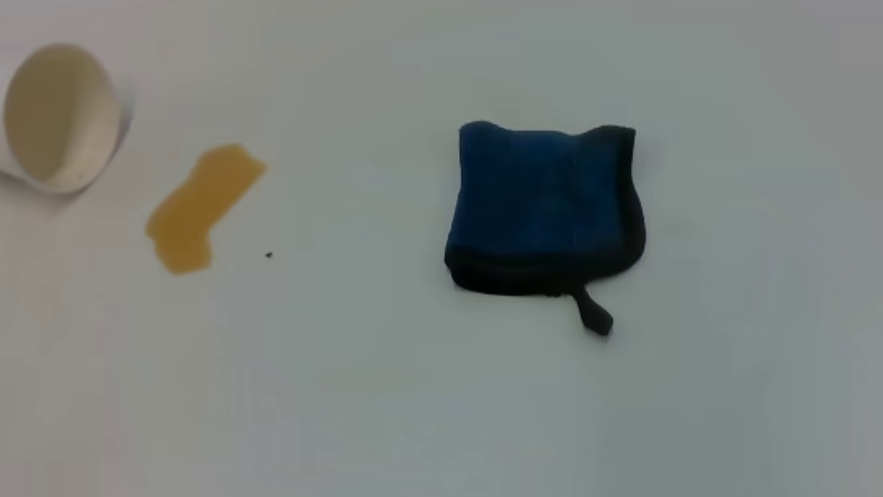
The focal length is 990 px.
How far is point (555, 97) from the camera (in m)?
0.658
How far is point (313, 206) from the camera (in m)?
0.615
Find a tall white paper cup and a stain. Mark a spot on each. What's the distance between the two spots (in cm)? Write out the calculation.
Tall white paper cup: at (59, 133), depth ≈ 62.6 cm
Stain: at (226, 170), depth ≈ 63.4 cm
Offset across the image ≈ 10.3 cm
Depth offset = 63.4 − 62.6 = 0.8 cm
Total distance = √(offset across the image² + depth offset²) = √(10.3² + 0.8²) = 10.3 cm
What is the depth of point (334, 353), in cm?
55.4
